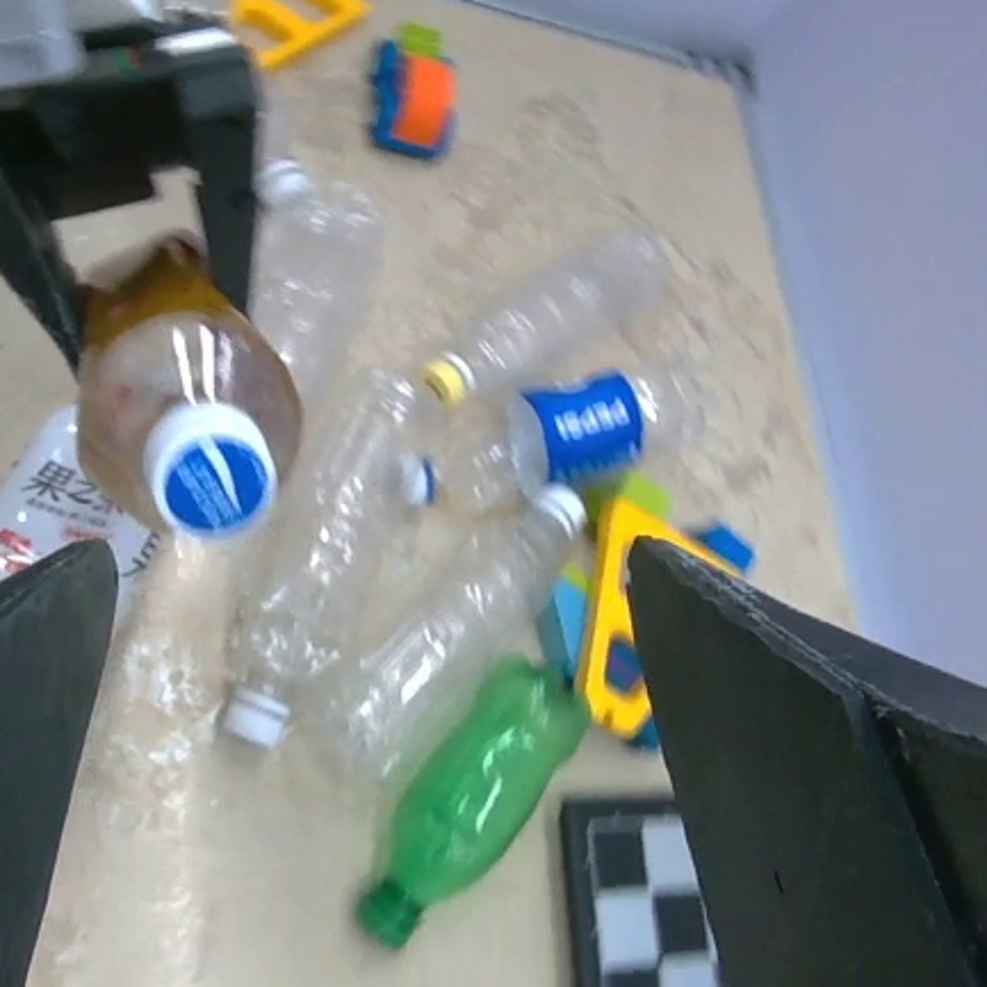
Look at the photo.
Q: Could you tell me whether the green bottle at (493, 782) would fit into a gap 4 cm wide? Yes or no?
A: no
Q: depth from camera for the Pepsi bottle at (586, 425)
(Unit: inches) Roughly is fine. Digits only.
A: 22
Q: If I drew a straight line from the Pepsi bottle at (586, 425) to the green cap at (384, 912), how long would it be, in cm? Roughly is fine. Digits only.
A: 30
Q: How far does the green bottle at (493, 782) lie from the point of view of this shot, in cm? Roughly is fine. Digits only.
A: 46
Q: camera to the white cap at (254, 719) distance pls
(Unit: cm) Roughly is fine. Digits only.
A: 45
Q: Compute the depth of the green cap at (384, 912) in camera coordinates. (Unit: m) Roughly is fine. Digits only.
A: 0.44
